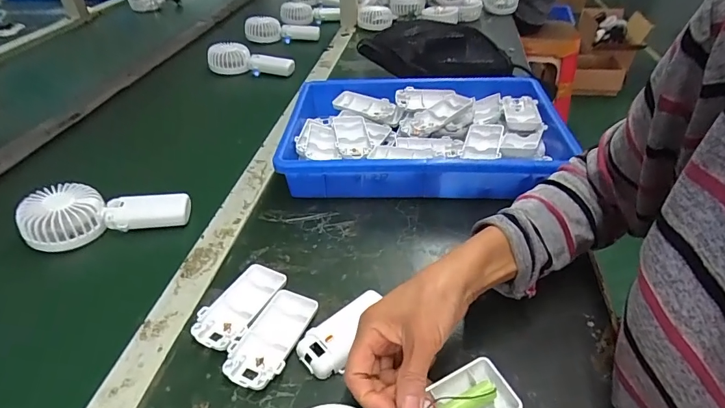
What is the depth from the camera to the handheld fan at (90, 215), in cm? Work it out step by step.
Edge pixels: (19, 234), (189, 196)
Actual size across the line of sight ≈ 20.8 cm
Size in pixels = √((189 - 19)² + (234 - 196)²) = 174 px
Focal length ≈ 410 px
Distance = focal length · actual size / size in pixels = 410 · 20.8 / 174 = 49.0 cm
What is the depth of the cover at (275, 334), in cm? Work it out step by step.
Edge pixels: (294, 292), (240, 386)
Actual size across the line of sight ≈ 9.7 cm
Size in pixels = √((294 - 240)² + (386 - 292)²) = 108 px
Distance = focal length · actual size / size in pixels = 410 · 9.7 / 108 = 36.8 cm
